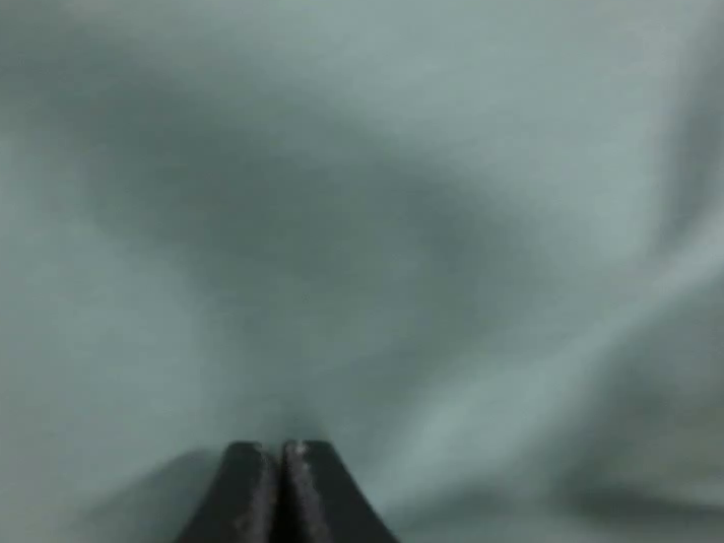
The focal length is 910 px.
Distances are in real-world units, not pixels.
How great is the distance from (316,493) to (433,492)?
0.087 ft

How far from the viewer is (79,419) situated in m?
0.12

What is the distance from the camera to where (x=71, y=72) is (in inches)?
4.23

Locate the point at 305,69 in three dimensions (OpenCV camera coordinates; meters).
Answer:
(-0.007, -0.024, 0.109)

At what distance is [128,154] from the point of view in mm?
111

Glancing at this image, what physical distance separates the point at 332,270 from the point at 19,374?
43mm

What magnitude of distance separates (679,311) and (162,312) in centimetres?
6.4

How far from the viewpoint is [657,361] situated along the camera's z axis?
11.8cm

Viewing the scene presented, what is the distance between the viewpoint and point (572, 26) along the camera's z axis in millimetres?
110

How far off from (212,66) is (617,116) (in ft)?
0.16

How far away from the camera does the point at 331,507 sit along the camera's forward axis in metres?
0.10

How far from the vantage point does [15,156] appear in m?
0.11

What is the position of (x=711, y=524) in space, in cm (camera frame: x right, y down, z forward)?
(4.4, 3.2, 12.2)

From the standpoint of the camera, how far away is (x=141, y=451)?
0.12 metres

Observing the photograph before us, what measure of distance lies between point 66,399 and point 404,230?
49 millimetres

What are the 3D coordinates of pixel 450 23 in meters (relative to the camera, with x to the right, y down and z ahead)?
(0.010, -0.029, 0.109)

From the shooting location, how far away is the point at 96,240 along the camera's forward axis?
11.4 centimetres
